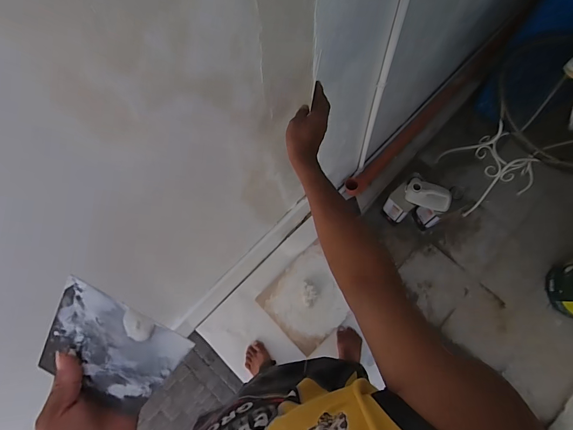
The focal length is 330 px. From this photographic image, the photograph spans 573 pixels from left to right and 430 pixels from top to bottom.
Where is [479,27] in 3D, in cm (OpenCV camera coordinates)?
(82.5, -79.7, 134.5)

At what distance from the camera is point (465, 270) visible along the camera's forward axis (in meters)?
1.424

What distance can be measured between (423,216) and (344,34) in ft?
3.274

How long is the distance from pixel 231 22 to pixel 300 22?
0.142 m

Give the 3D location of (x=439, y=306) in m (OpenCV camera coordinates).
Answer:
(0.671, 0.402, 1.376)

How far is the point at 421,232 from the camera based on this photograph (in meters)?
1.499

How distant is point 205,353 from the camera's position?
1.376m

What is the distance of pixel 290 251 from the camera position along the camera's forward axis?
1.452 m

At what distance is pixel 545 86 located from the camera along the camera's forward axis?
43.55 inches

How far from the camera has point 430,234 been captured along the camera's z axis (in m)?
1.493

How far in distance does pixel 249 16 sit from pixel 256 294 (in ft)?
3.777

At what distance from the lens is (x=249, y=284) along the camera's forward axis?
4.705ft

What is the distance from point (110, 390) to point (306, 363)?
0.297 meters

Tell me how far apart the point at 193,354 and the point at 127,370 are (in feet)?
3.629

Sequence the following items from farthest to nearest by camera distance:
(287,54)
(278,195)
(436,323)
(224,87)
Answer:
(436,323), (278,195), (287,54), (224,87)

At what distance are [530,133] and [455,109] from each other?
0.452 m

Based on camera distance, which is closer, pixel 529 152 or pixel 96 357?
pixel 96 357

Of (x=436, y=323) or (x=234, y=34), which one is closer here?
(x=234, y=34)

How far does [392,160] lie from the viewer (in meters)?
1.501

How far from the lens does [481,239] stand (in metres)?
1.428

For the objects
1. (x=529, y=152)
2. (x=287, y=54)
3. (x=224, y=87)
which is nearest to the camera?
(x=224, y=87)

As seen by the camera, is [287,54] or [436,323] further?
[436,323]

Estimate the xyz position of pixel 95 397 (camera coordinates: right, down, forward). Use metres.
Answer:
(-0.198, 0.193, 0.370)
